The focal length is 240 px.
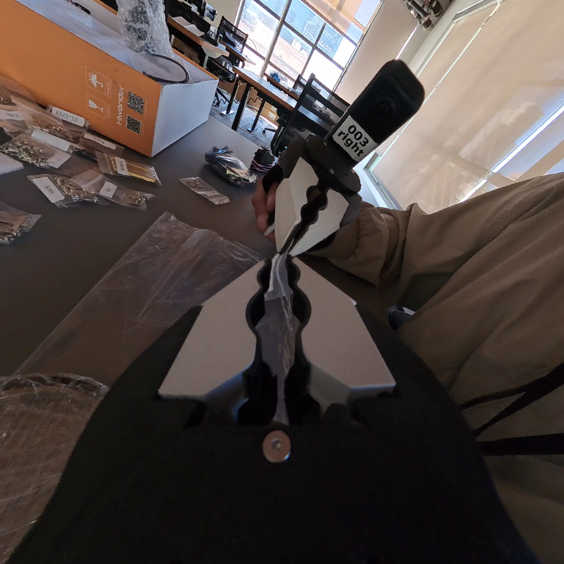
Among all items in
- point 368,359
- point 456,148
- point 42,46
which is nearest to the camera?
point 368,359

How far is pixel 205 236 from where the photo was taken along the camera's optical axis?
0.267 m

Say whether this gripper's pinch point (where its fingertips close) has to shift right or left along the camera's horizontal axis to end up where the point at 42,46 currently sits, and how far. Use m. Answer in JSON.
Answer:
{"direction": "left", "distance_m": 0.249}

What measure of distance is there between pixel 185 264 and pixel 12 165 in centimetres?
16.2

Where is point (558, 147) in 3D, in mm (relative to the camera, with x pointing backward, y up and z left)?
(-1712, 972, -1998)

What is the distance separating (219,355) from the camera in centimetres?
7.4

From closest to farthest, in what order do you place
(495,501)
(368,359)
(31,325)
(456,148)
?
(495,501) → (368,359) → (31,325) → (456,148)

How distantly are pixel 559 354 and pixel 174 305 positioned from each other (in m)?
0.348

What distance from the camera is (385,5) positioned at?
168.92 inches

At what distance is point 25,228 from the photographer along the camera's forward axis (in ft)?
0.559

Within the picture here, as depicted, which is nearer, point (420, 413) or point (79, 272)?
point (420, 413)

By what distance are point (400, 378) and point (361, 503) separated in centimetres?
3.5

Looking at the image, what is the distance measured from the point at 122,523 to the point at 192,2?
4646 millimetres

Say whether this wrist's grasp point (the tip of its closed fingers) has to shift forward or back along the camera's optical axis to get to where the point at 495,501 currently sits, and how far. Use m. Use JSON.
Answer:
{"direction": "back", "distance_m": 0.107}

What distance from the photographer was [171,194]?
0.962 ft

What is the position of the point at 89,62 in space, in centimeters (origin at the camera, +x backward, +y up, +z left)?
(-25.4, 23.5, 20.7)

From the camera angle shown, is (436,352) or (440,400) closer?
(440,400)

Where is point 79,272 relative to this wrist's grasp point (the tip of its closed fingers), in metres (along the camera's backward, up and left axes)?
(-0.020, -0.008, 0.148)

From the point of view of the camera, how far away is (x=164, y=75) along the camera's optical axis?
15.47 inches

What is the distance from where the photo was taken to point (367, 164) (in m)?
4.909

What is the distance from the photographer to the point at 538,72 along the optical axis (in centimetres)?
205.4

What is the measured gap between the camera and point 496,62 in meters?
2.530

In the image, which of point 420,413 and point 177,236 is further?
point 177,236

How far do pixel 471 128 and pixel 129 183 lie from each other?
3.449 m

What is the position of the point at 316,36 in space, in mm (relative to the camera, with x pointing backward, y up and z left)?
(-4681, 4850, -677)

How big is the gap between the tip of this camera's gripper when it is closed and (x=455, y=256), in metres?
0.320

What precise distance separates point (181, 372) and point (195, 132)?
0.537m
